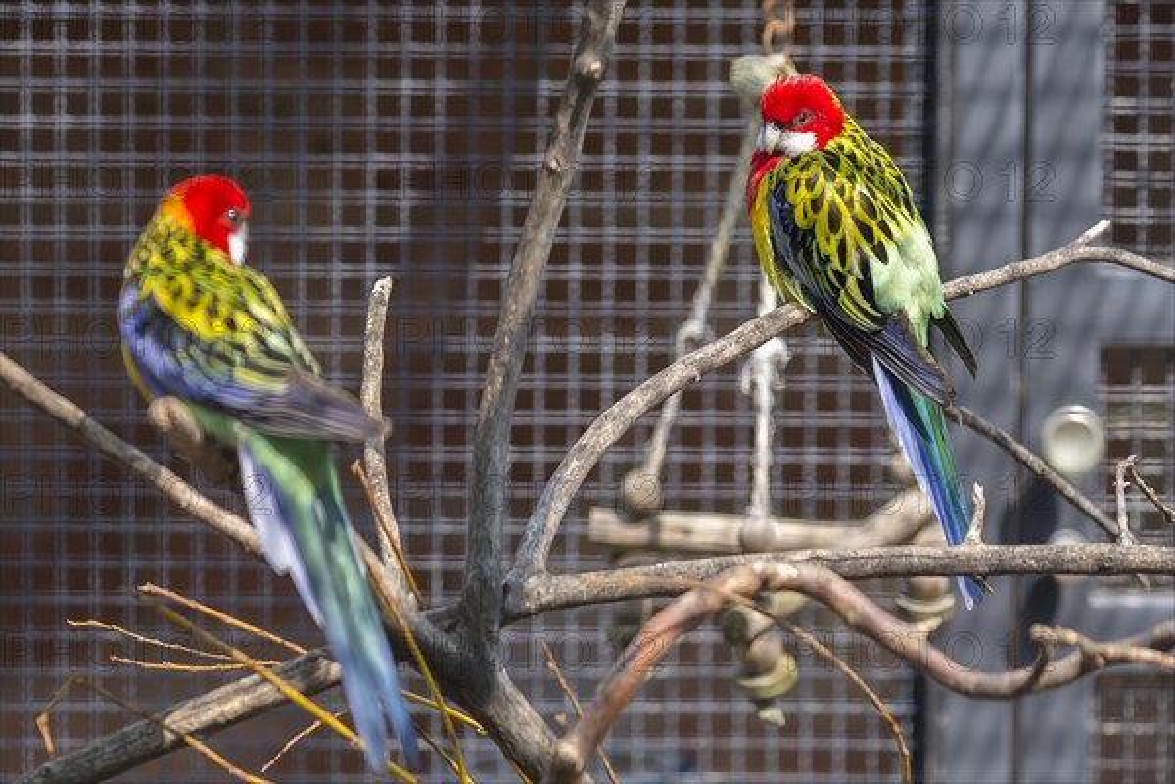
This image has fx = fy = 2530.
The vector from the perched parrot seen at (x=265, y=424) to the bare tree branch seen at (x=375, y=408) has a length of 0.10 meters.
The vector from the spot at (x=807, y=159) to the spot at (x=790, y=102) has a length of 0.04 meters.
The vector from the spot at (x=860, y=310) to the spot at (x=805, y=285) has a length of 0.05 meters.
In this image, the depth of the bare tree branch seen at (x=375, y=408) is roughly 1.13 meters.
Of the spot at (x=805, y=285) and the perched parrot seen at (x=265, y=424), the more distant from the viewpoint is the spot at (x=805, y=285).
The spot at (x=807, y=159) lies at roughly 1.53 meters from the camera.
